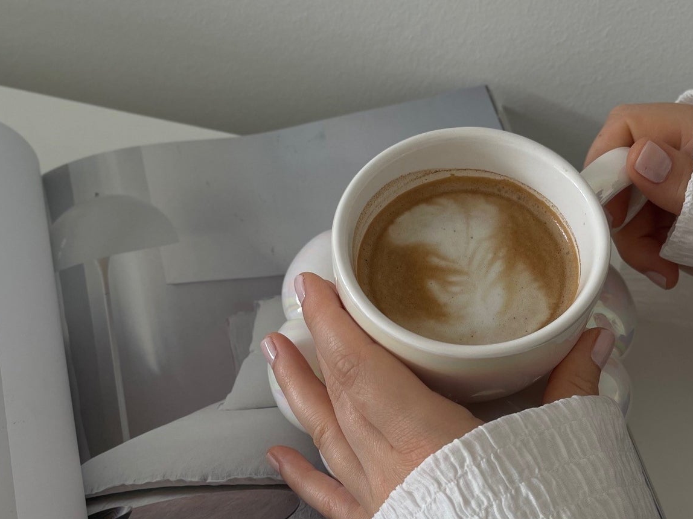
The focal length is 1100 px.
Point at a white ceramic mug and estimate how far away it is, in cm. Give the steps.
Pixel: (436, 161)
Edges: (283, 332), (628, 182)
Size in the image = √((628 − 283)² + (332 − 182)²) = 376 px
True size ≈ 12.0 cm
Depth = focal length × true size / size in the image = 1100 × 12.0 / 376 = 35.1 cm
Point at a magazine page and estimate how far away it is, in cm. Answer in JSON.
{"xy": [213, 476], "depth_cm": 41.6}
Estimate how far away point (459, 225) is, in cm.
37.3
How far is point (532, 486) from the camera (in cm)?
33.4
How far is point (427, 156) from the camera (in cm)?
35.9
